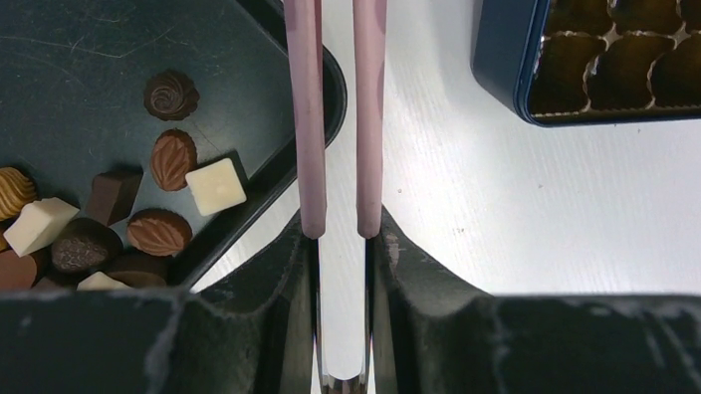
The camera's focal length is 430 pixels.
Let's figure out how wide the cream-white chocolate near [48, 214] is. Measure in centimeters. Answer in JSON.
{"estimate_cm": 2}
